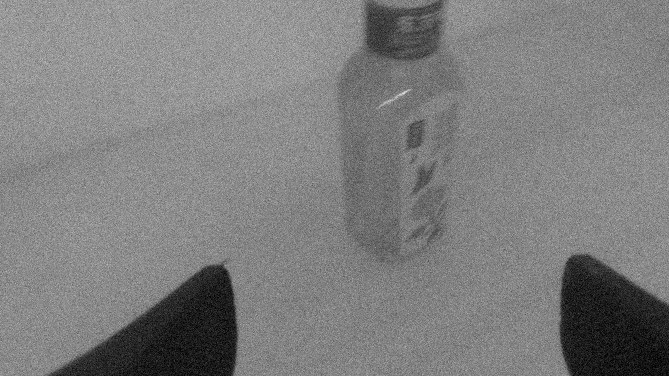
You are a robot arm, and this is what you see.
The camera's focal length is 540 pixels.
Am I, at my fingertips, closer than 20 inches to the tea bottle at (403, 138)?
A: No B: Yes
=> B
